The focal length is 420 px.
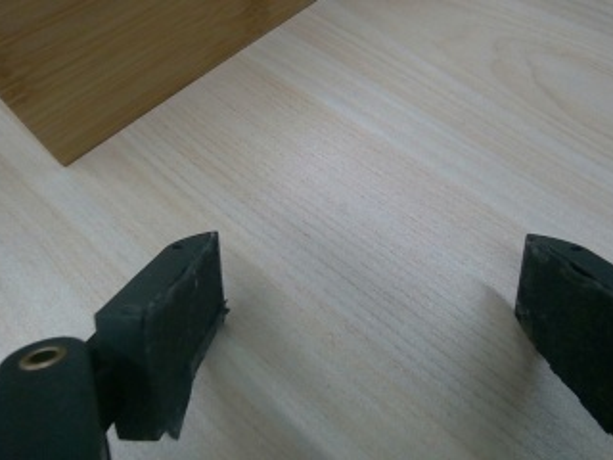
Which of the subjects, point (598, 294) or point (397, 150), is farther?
point (397, 150)

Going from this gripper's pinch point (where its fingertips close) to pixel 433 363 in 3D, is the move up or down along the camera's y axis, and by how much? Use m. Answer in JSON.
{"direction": "down", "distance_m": 0.025}

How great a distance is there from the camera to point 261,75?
14.9 cm

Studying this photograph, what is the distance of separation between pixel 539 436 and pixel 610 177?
0.265 feet

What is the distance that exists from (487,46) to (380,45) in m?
0.04

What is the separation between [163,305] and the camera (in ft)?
0.22

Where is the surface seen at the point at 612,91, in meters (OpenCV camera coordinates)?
(0.107, -0.049, 0.138)

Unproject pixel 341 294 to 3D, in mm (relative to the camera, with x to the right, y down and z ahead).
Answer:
(9, 16, 107)

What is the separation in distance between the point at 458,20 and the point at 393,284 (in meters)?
0.12

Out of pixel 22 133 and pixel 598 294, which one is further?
pixel 22 133

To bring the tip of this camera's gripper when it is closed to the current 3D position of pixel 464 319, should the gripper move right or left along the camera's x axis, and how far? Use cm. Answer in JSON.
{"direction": "right", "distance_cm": 2.3}

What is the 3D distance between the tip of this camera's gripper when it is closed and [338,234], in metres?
0.01

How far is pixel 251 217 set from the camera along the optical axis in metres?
0.12

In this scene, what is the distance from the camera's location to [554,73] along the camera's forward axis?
143mm

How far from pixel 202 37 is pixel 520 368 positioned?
13.6cm

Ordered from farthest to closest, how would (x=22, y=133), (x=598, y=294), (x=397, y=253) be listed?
1. (x=22, y=133)
2. (x=397, y=253)
3. (x=598, y=294)

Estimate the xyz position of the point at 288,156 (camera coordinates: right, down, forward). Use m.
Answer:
(-0.005, -0.023, 0.130)

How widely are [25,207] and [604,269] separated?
14.5cm

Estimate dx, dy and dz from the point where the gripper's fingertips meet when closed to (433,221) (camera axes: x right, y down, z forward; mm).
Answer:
(20, -9, 4)

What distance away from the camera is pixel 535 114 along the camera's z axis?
13.4cm

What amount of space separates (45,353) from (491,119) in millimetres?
133

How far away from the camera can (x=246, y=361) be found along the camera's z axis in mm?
100

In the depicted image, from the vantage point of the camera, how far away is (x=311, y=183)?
4.90 inches

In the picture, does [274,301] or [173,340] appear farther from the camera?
[274,301]

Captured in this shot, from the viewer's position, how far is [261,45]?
0.516 feet

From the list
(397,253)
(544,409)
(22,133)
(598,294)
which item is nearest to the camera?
(598,294)

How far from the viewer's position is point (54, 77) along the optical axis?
0.11 m
